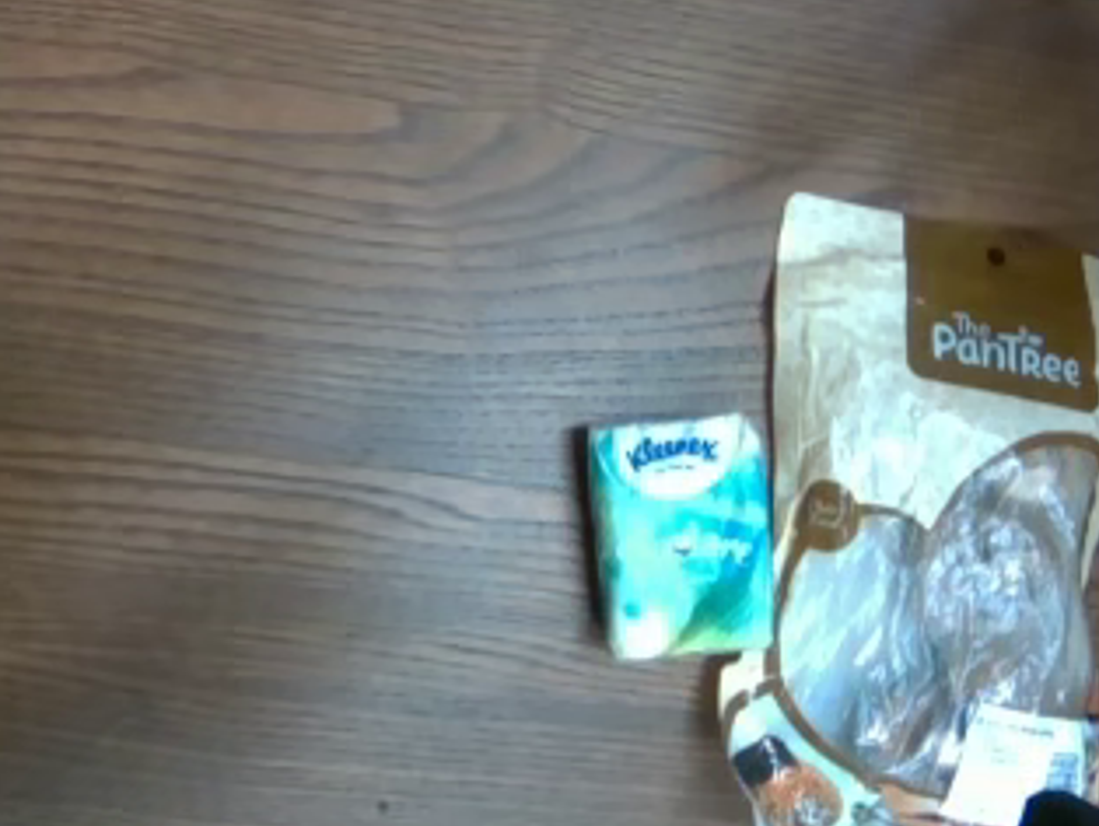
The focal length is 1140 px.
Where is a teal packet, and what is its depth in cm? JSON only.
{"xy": [680, 470], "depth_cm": 36.0}
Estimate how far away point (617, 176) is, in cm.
39.4
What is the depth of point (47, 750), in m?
0.362
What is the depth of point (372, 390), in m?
0.379
